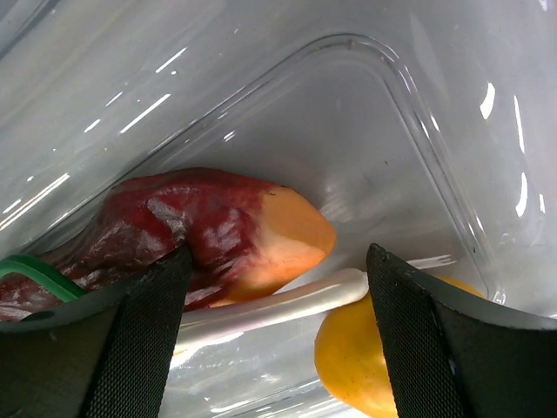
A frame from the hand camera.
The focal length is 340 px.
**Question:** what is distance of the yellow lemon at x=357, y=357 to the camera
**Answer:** 14.7 cm.

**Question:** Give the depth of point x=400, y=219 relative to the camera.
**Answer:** 16.3 cm.

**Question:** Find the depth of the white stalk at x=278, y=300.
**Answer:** 14.9 cm.

